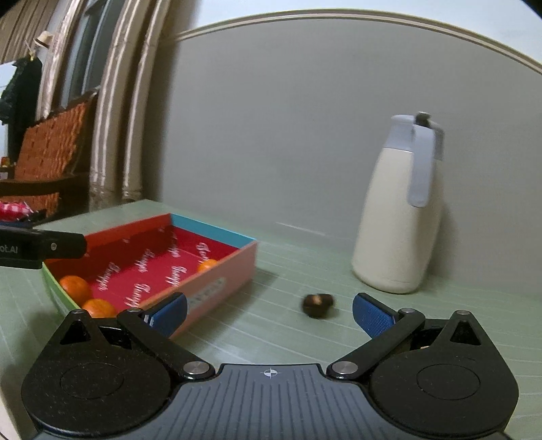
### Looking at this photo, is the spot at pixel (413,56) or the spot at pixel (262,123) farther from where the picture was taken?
spot at pixel (262,123)

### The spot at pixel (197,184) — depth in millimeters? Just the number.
666

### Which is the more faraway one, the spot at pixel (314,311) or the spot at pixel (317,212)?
spot at pixel (317,212)

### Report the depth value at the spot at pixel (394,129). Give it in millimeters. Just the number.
317

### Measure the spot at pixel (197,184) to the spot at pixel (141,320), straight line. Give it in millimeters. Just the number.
627

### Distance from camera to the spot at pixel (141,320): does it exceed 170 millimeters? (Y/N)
N

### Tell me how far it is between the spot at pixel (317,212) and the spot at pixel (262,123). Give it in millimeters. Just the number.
243

